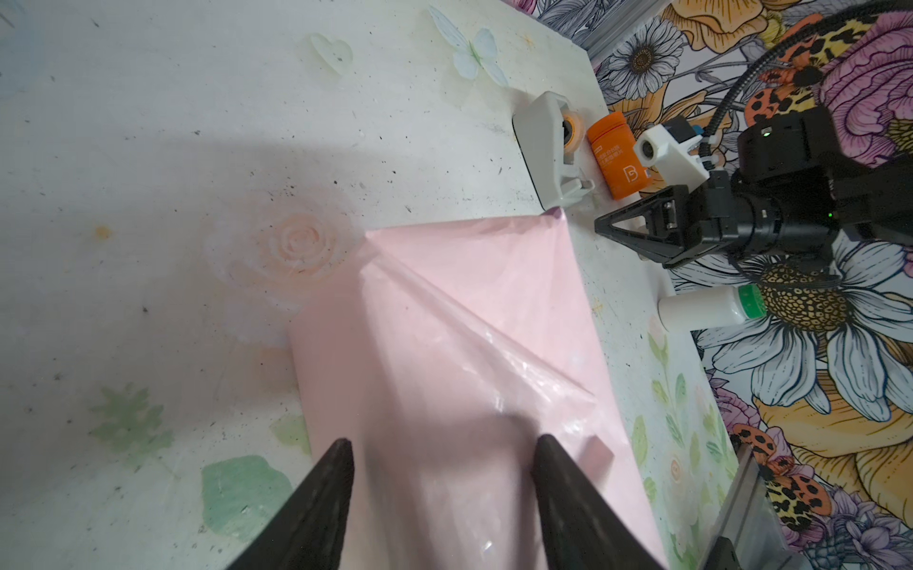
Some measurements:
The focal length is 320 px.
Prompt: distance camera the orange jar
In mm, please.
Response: 456

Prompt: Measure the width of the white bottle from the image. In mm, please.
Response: 49

